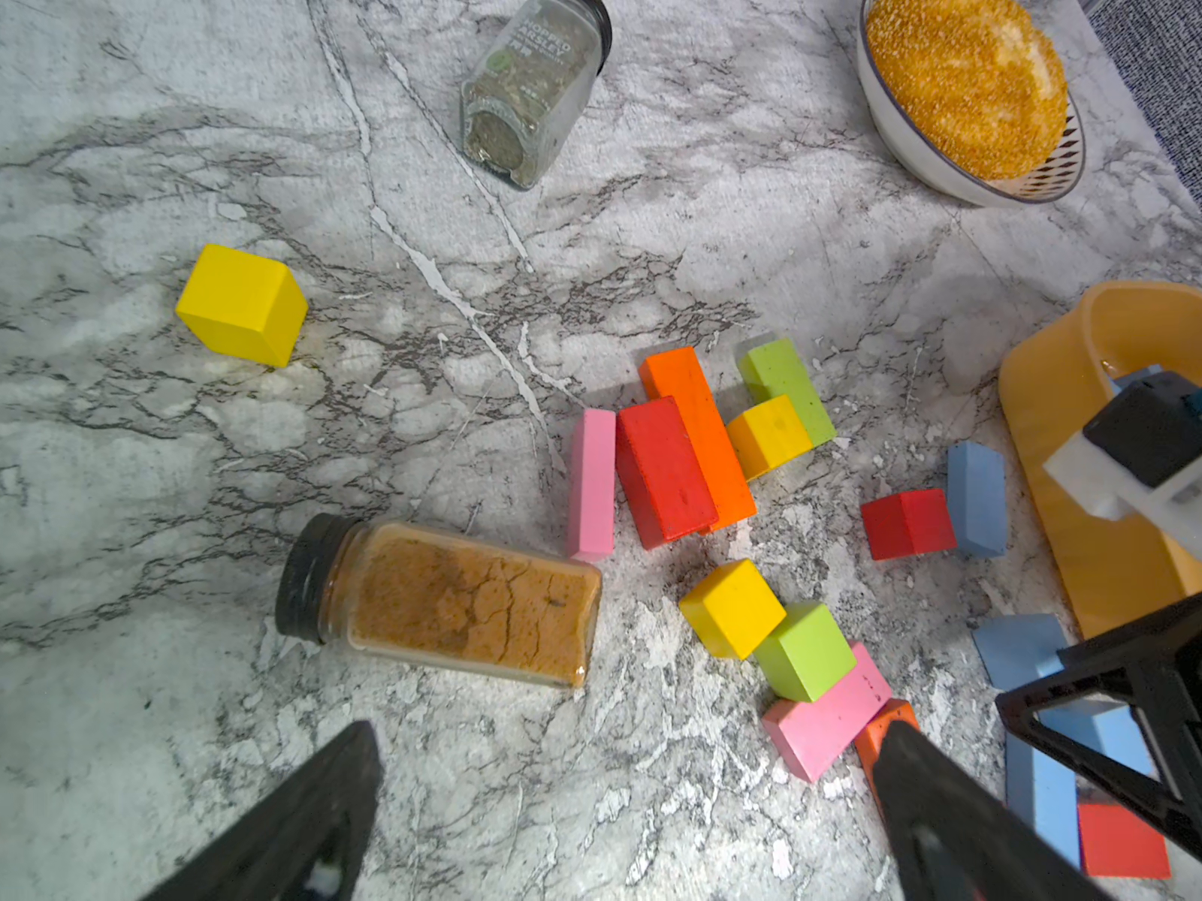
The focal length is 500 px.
Measured from the camera, the closer of the brown spice jar at (424, 595) and the red cube at (905, 520) is the brown spice jar.
Judging from the image, the brown spice jar at (424, 595) is about 10 cm long.
The red cube at (905, 520) and the brown spice jar at (424, 595) sit about 22 cm from each other.
The camera is separated from the yellow tray at (1136, 323) by 34 cm.
